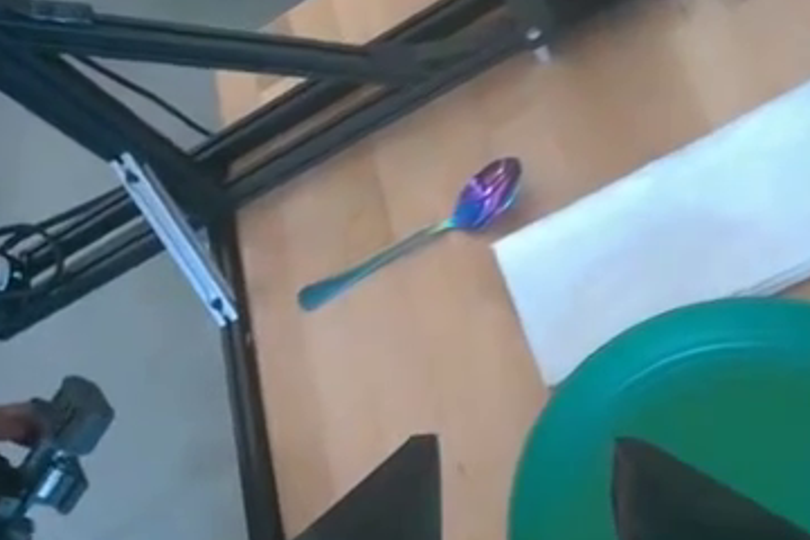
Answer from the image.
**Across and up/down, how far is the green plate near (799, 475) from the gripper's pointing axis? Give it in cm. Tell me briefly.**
Shift 17.2 centimeters right and 13.9 centimeters down.

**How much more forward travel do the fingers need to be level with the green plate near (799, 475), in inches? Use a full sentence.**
Along where the gripper points, the separation between its tips and the green plate near (799, 475) is 9.8 inches.

